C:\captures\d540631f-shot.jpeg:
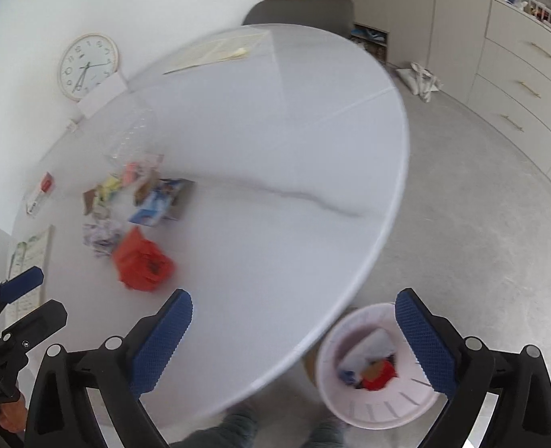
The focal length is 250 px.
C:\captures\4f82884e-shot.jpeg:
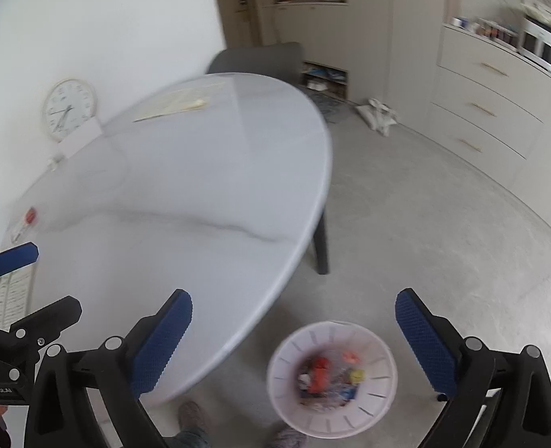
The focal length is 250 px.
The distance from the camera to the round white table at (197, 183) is 45.3 cm.
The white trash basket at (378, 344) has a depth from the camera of 43.0 cm.
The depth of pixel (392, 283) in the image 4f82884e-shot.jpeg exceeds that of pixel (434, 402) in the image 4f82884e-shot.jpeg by 36.7 cm.
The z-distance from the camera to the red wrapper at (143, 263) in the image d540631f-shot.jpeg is 25.3 cm.
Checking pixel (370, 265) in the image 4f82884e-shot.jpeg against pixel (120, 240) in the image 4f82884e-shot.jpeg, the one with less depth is pixel (120, 240) in the image 4f82884e-shot.jpeg.
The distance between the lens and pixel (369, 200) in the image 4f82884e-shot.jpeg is 133.5 cm.
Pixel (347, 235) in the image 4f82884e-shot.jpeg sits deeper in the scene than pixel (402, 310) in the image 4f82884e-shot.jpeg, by 111.2 cm.
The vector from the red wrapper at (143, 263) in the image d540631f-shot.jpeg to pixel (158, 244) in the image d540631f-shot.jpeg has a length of 6.0 cm.
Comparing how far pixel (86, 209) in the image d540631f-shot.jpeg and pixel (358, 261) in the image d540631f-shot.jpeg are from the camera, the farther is pixel (86, 209) in the image d540631f-shot.jpeg.
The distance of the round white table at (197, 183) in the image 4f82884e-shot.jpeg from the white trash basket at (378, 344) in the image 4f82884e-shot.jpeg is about 47.9 cm.
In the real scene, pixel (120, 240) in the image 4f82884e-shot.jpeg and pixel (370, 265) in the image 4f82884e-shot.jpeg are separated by 102.6 cm, point to point.
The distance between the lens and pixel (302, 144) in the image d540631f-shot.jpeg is 34.1 cm.
